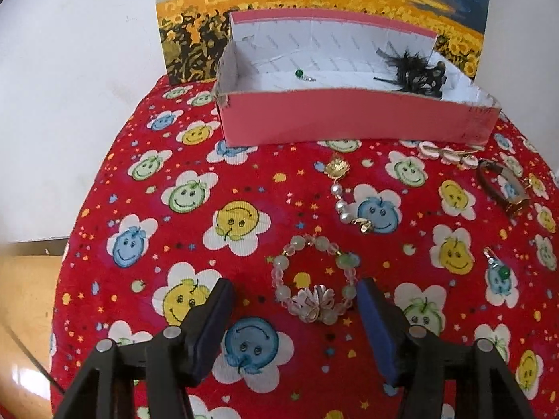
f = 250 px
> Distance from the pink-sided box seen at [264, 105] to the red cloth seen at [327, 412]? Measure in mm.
About 181 millimeters.
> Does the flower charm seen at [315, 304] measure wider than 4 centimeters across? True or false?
false
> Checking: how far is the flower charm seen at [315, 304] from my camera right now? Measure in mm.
Roughly 114 millimeters.
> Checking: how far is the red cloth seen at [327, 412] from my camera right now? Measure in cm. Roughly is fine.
The depth is 9 centimeters.
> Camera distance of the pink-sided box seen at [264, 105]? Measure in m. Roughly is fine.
About 0.15 meters from the camera.
